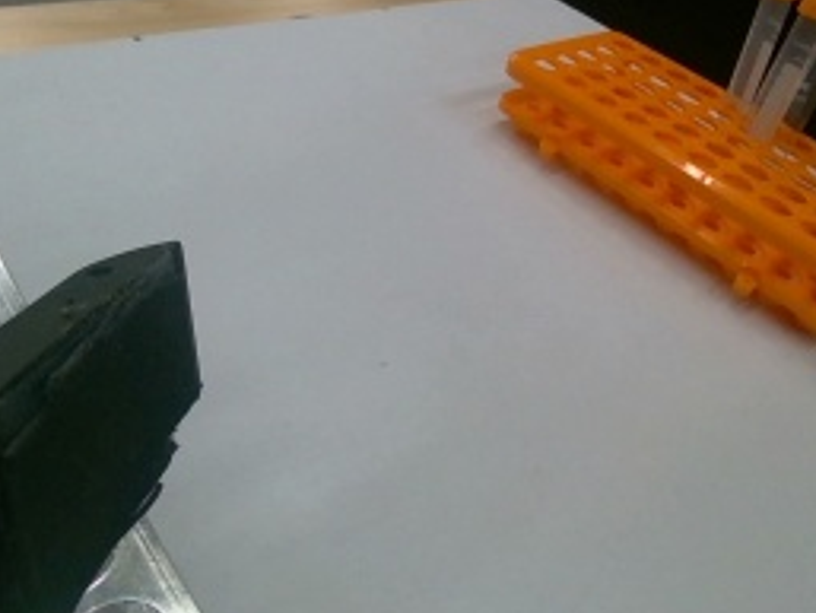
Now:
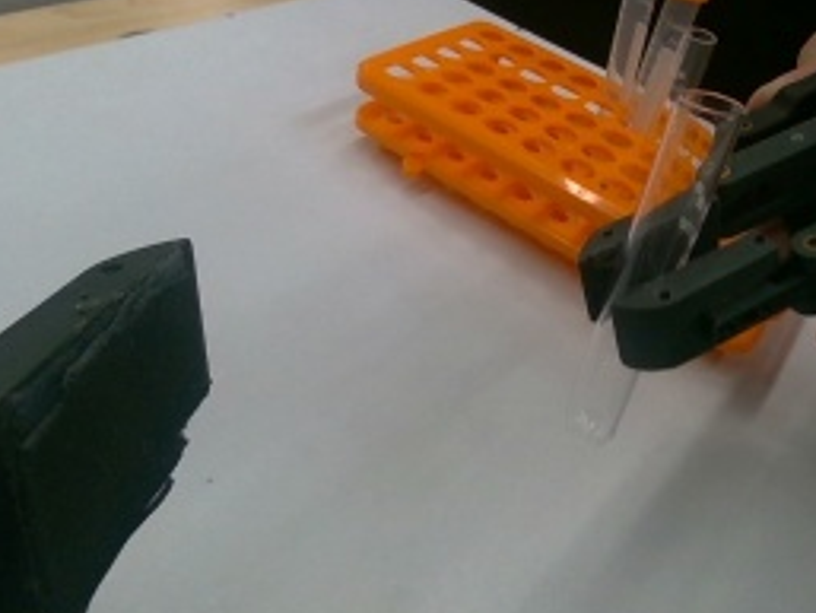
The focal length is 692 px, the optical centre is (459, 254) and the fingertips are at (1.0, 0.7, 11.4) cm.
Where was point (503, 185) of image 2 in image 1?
[629, 171]
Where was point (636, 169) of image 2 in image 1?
[753, 168]
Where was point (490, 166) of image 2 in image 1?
[621, 153]
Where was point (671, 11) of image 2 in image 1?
[800, 30]
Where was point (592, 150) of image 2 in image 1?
[714, 148]
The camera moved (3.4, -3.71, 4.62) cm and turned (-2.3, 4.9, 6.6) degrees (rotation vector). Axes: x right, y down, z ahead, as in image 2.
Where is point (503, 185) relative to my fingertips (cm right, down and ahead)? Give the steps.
In image 1: (629, 171)
Lens distortion: small
Without the rotation = (629, 171) rotated by (2.3, -4.9, -6.6) degrees = (556, 129)
Parallax in y = 129 - 185 = -56 px
Pixels from centre = 129 - 254 = -125 px
Depth = (focal length × move down - pixels from centre × move ahead) / parallax = (692 × (-3.71) - (-125) × 4.62) / (-56) = (-2567.32 - (-577.5)) / (-56) = -1989.82 / (-56) = 35.5 cm
Right of the camera = (x - centre x) × depth / focal length = (503 - 459) × 35.5 / 692 = 2.3 cm
Down from the camera = (y - centre y) × depth / focal length = (185 - 254) × 35.5 / 692 = -3.5 cm
Offset = (right, down, depth) - fingertips = (2.3, -3.5, 35.5) - (1.0, 0.7, 11.4) = (1.3, -4.2, 24.1) cm
Between the fingers? no
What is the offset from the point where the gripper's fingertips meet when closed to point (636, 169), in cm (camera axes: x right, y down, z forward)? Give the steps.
In image 1: (753, 168)
Lens distortion: small
Without the rotation = (753, 168) rotated by (2.3, -4.9, -6.6) degrees = (674, 114)
Parallax in y = 114 - 169 = -55 px
Pixels from centre = 114 - 254 = -140 px
Depth = (focal length × move down - pixels from centre × move ahead) / parallax = (692 × (-3.71) - (-140) × 4.62) / (-55) = (-2567.32 - (-646.8)) / (-55) = -1920.52 / (-55) = 34.9 cm
Right of the camera = (x - centre x) × depth / focal length = (636 - 459) × 34.9 / 692 = 8.9 cm
Down from the camera = (y - centre y) × depth / focal length = (169 - 254) × 34.9 / 692 = -4.3 cm
Offset = (right, down, depth) - fingertips = (8.9, -4.3, 34.9) - (1.0, 0.7, 11.4) = (7.9, -5.0, 23.5) cm
Between the fingers? no
